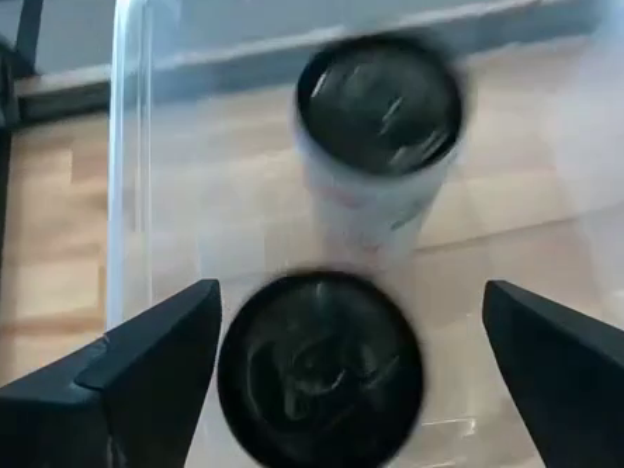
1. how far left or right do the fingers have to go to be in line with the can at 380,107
right 1.1 cm
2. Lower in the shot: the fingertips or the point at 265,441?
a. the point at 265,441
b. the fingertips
a.
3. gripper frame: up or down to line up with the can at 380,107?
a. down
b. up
b.
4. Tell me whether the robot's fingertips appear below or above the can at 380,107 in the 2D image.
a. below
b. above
a.
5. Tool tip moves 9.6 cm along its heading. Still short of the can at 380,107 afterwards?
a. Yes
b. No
b.
